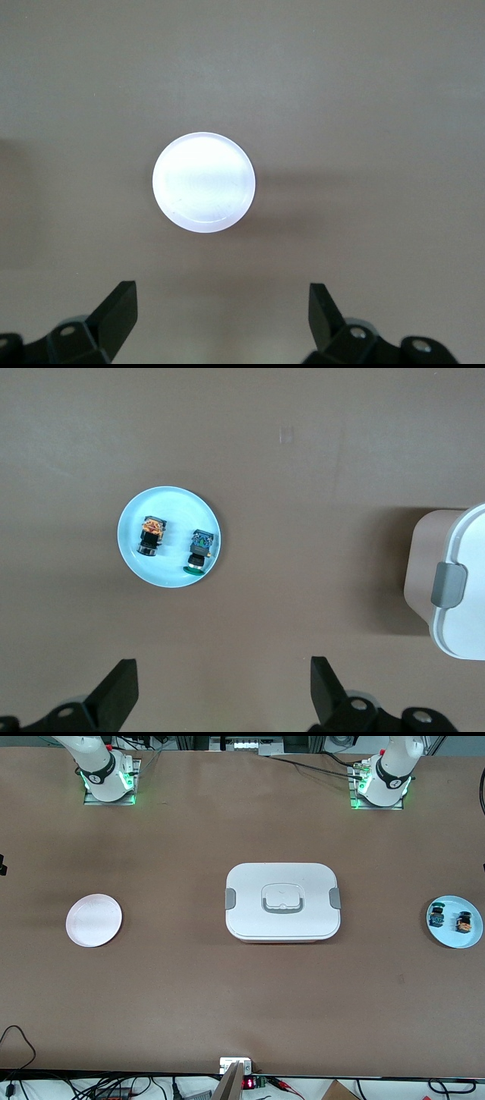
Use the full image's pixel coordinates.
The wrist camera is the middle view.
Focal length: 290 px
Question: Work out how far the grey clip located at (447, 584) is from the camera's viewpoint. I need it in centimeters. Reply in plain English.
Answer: Depth: 40.8 centimeters.

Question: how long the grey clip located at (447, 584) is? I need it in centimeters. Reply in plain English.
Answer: It comes to about 6.5 centimeters.

